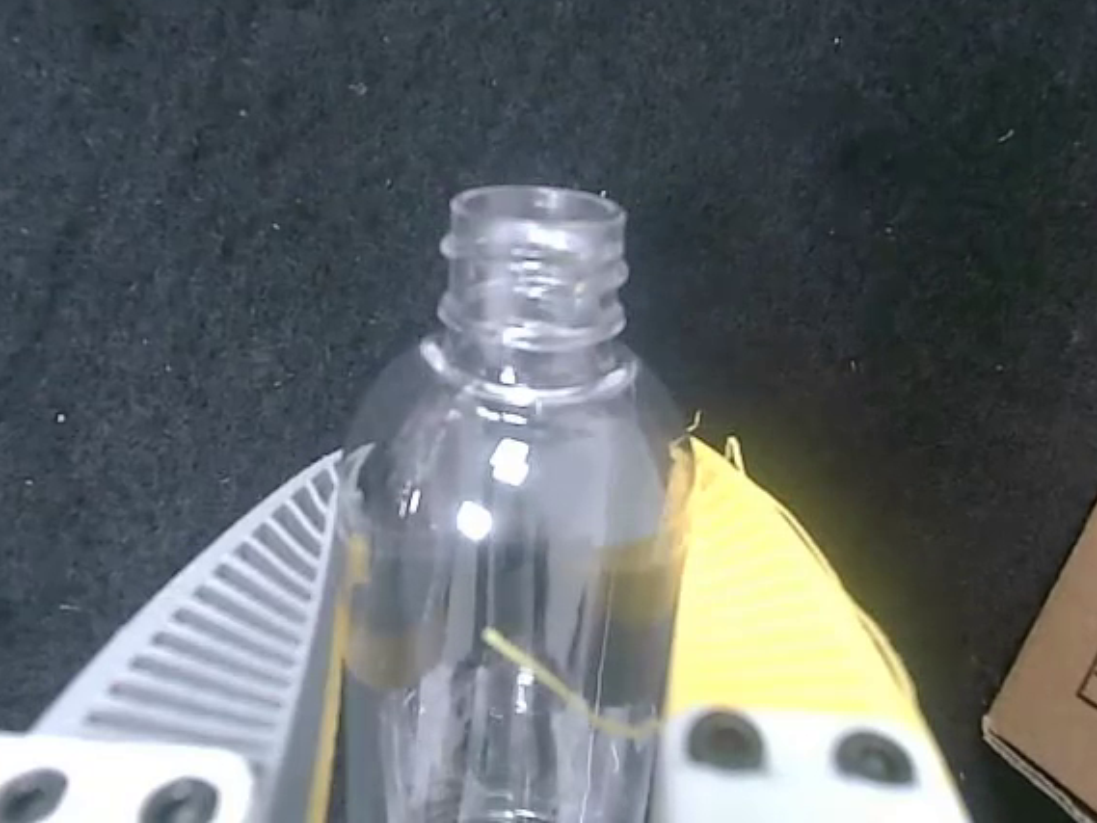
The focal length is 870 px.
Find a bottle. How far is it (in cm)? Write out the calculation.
Position in the image: (515, 477)
Opposite edges: (340, 504), (683, 504)
Apparent size = 683 - 340 = 343 px
Physical size ≈ 4.1 cm
Depth = focal length * physical size / apparent size = 870 * 4.1 / 343 = 10.4 cm
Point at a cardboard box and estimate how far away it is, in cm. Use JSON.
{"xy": [1063, 721], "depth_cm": 13.7}
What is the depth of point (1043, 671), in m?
0.145
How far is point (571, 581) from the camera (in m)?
0.096
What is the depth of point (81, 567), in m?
0.144
